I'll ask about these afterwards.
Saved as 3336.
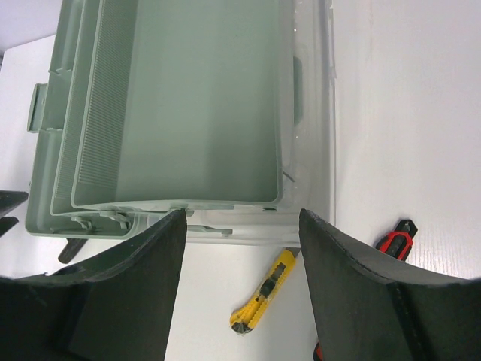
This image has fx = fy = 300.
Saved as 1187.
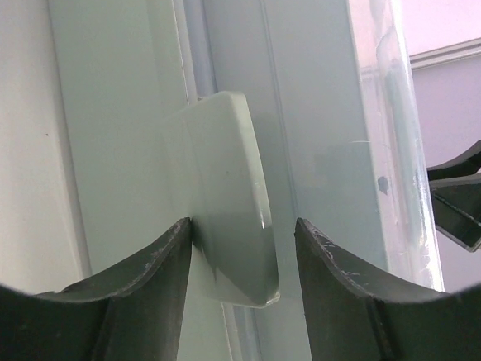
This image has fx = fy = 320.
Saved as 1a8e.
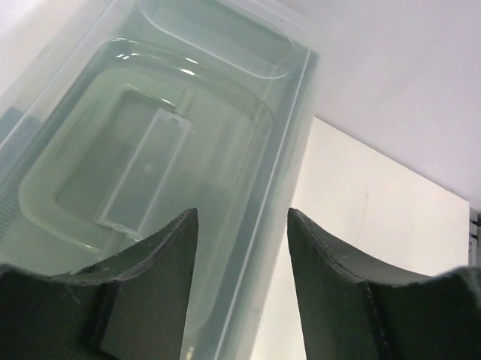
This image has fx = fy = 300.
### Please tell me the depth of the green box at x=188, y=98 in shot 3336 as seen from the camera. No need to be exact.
10 in

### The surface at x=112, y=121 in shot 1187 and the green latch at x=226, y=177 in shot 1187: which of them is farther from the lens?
the surface at x=112, y=121 in shot 1187

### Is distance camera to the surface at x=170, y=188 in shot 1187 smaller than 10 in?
yes

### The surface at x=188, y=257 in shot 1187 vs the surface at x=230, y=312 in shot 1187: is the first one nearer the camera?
yes

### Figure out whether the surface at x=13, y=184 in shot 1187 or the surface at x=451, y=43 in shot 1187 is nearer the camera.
the surface at x=13, y=184 in shot 1187

